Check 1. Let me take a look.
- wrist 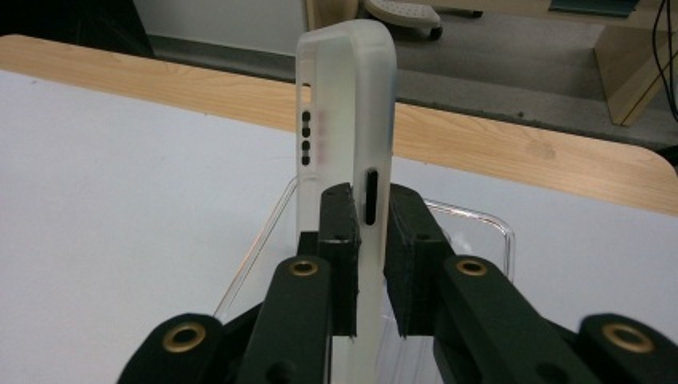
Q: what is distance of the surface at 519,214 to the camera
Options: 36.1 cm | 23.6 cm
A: 23.6 cm
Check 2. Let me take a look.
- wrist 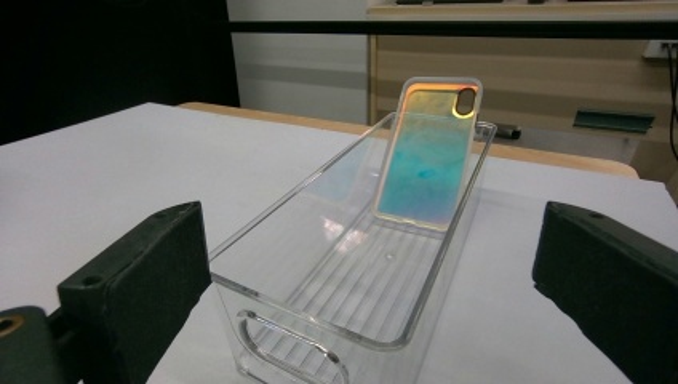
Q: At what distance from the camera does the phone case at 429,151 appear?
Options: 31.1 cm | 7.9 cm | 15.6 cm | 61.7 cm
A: 31.1 cm
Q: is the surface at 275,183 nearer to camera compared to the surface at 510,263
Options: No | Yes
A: No
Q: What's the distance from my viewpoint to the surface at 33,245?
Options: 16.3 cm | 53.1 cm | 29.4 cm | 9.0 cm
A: 29.4 cm
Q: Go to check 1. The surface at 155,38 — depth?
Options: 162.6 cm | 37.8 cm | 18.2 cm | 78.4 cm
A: 162.6 cm
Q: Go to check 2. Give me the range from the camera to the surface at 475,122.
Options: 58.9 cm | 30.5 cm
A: 30.5 cm
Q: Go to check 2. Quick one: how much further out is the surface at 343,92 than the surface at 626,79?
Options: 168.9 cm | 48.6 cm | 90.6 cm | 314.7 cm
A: 48.6 cm
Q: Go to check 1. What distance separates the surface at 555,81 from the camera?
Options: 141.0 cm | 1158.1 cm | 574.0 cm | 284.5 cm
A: 141.0 cm
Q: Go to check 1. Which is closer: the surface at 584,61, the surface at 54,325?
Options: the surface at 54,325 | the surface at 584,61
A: the surface at 54,325
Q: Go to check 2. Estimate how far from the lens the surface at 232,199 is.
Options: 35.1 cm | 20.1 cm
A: 35.1 cm
